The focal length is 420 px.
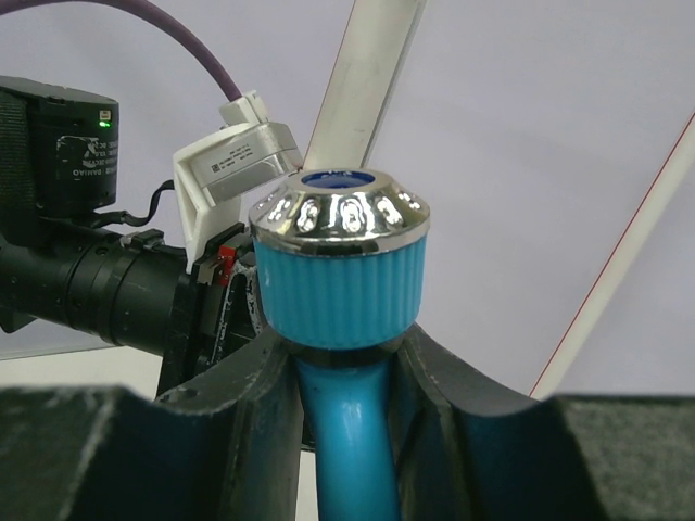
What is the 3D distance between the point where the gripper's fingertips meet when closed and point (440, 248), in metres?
0.685

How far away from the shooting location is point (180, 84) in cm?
65.5

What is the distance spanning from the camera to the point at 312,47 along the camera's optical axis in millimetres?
754

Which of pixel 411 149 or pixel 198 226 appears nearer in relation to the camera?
pixel 198 226

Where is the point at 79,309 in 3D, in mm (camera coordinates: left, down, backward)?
(135, 22, -210)

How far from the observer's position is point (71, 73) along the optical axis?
22.33 inches

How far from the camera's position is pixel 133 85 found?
617mm

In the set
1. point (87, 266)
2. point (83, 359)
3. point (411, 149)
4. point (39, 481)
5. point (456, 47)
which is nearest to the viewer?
point (39, 481)

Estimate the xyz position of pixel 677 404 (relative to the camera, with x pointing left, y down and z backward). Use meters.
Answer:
(-0.026, 0.011, -0.033)

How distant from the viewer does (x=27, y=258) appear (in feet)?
0.683

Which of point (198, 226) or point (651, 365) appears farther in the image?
point (651, 365)

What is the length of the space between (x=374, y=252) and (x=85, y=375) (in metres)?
0.713

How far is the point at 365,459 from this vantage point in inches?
3.64

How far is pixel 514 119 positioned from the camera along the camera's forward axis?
0.697 meters

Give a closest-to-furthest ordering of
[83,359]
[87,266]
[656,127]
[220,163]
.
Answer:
1. [220,163]
2. [87,266]
3. [656,127]
4. [83,359]

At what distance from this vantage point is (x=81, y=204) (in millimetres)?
204

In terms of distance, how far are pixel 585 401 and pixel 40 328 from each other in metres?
0.878

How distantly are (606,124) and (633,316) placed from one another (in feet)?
0.895

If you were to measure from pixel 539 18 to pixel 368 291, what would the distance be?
0.762 meters

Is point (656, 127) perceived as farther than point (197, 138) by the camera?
No

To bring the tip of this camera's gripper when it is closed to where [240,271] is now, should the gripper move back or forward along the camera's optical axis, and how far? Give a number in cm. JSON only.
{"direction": "forward", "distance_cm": 4.1}

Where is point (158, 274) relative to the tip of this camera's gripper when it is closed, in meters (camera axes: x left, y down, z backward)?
(0.094, -0.014, -0.061)

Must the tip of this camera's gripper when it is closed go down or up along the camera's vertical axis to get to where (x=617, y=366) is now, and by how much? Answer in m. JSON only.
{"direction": "down", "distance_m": 0.123}

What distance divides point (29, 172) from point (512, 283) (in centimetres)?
66.5

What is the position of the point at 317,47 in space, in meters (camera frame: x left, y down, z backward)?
(0.056, -0.396, -0.762)

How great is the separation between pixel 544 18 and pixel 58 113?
0.719 metres

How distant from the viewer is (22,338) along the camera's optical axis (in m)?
0.682
